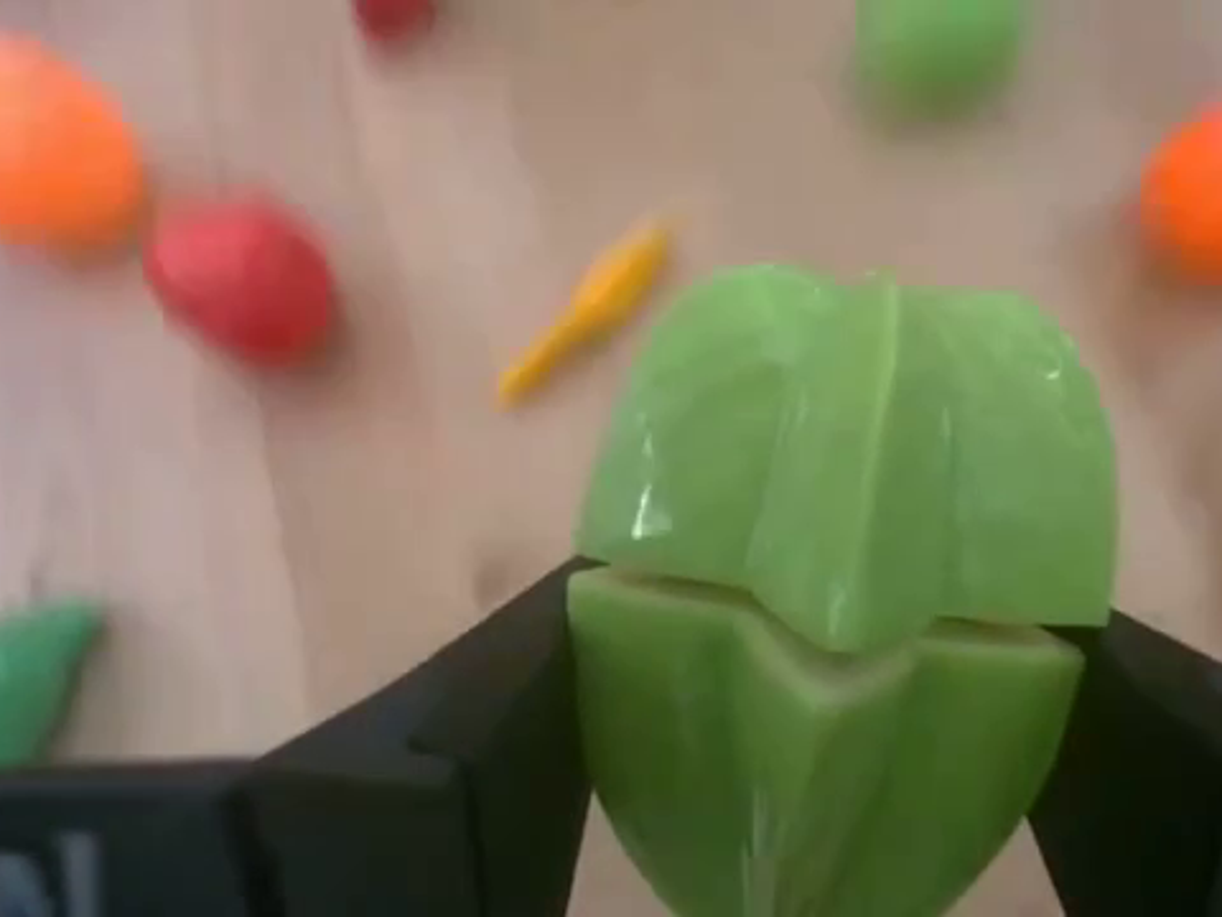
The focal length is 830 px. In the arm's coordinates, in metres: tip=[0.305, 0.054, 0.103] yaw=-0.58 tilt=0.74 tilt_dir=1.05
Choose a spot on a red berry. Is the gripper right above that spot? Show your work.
Red berry: at (238, 271)
Going straight down, the gripper lands at: (812, 590)
Gap right in the picture ~ -0.141 m
Gap up in the picture ~ 0.097 m
Picture right, in the arm's axes = (cos(yaw), sin(yaw)) = (cos(-0.58), sin(-0.58)) = (0.836, -0.548)
Picture up, in the arm's axes = (-sin(yaw), cos(yaw)) = (0.548, 0.836)
Move = gap right * picture right + gap up * picture up = -0.141 * (0.836, -0.548) + 0.097 * (0.548, 0.836) = (-0.065, 0.158) m
Target = tip + move = (0.305, 0.054) + (-0.065, 0.158) = (0.240, 0.212) m
Length of the move = sqrt((-0.065)**2 + 0.158**2) = 0.171 m
Lined up (within 0.02 m)? 0.171 >= 0.02, so no
